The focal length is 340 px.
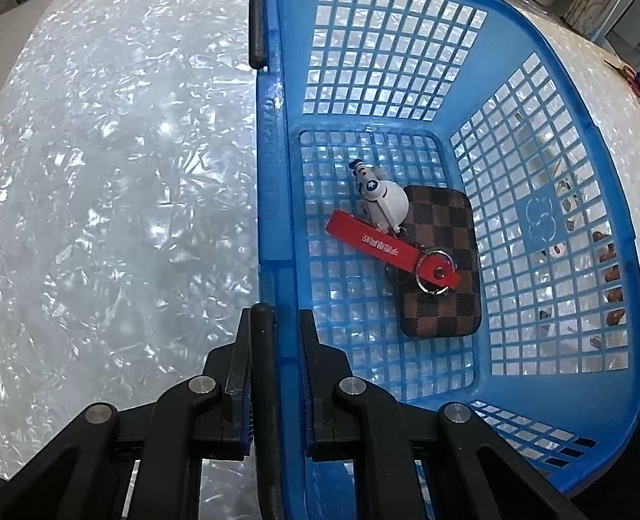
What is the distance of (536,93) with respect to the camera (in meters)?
0.174

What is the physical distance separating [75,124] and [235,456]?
307mm

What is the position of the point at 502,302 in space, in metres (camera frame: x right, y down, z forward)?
(0.134, 0.033, 0.223)

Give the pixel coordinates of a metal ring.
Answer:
(419,280)

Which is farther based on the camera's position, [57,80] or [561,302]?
[57,80]

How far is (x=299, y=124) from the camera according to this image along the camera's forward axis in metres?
0.251

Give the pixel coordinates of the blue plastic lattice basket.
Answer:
[583,176]

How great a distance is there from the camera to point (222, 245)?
0.227 m

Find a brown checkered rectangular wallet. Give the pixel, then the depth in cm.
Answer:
(446, 316), 21.9 cm

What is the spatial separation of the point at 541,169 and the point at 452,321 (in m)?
0.117

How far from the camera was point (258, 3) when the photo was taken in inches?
4.73

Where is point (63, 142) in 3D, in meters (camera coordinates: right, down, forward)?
(-0.225, -0.101, 0.224)

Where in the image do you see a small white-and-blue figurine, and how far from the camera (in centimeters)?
(380, 198), 21.7 centimeters

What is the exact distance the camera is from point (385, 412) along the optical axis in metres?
0.071

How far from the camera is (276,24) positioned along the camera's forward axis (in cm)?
12.3

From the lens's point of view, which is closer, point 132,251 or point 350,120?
point 132,251

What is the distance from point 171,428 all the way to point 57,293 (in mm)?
213

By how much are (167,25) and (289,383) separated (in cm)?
36.5

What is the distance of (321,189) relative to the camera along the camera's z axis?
243 millimetres

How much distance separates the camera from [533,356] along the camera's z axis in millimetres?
190

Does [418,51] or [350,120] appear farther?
[350,120]
